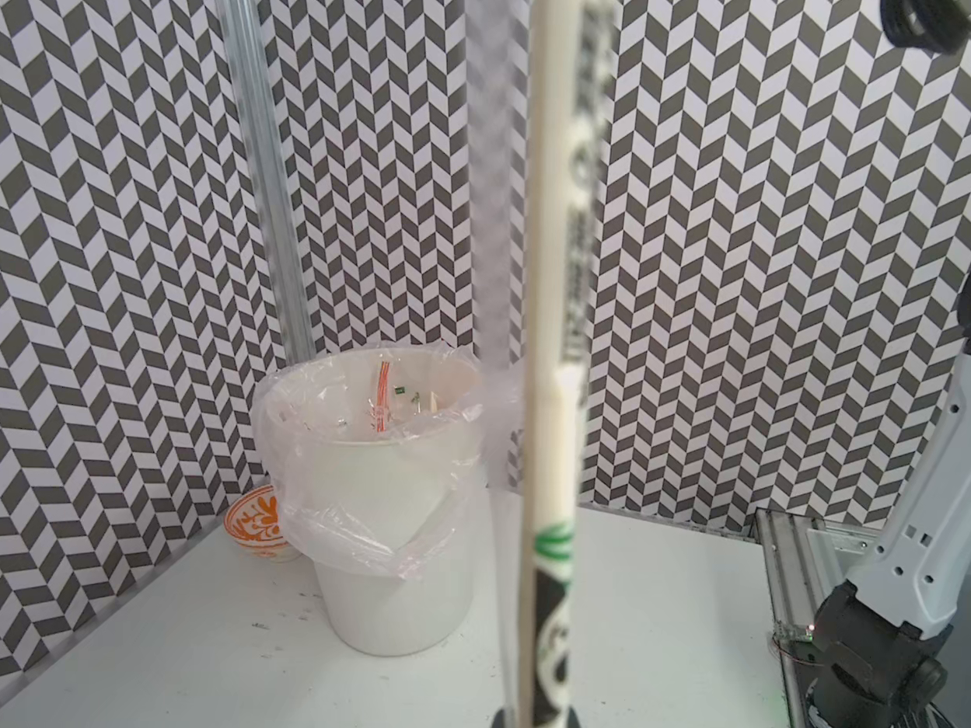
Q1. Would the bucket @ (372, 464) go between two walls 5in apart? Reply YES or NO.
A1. NO

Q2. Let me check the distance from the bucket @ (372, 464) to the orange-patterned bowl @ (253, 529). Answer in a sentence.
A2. The Euclidean distance from the bucket @ (372, 464) to the orange-patterned bowl @ (253, 529) measures 11.4in.

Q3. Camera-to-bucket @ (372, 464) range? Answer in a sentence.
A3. The distance from the camera to the bucket @ (372, 464) is 15.4in.

